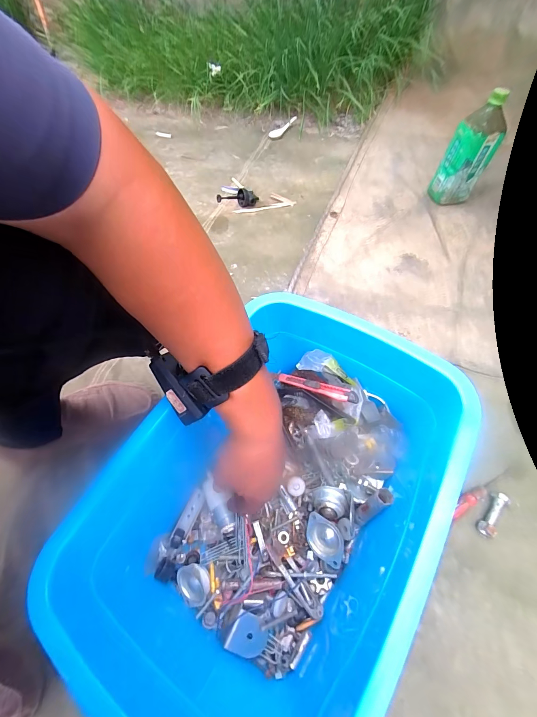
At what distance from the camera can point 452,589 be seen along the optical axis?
40.3 centimetres

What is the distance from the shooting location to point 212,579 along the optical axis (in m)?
0.416

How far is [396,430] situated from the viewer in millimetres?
419

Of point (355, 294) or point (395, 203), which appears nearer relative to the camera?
point (355, 294)

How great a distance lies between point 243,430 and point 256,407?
2.6 centimetres

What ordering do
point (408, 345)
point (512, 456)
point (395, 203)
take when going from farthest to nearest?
point (395, 203) > point (512, 456) > point (408, 345)

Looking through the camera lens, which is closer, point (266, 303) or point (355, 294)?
point (266, 303)

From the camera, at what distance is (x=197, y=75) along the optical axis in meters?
0.957

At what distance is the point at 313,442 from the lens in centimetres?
43.5

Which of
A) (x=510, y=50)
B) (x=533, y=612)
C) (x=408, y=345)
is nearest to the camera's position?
(x=408, y=345)

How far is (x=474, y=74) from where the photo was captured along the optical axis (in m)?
1.132

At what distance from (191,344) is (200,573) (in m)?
0.328

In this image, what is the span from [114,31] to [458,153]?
4.578ft

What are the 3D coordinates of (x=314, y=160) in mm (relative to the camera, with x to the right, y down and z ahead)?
(130, -564, 906)

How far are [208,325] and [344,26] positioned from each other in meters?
1.125

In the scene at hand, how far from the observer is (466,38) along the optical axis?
1.106 meters

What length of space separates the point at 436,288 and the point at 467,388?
1.336ft

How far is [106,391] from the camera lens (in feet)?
1.770

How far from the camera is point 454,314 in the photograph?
0.614 meters

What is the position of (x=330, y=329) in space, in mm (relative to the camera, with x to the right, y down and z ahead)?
(76, -36, 391)

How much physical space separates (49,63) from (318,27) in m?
1.050

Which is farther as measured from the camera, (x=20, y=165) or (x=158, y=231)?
(x=158, y=231)

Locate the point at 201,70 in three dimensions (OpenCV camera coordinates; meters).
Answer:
(-0.196, -0.845, 0.933)
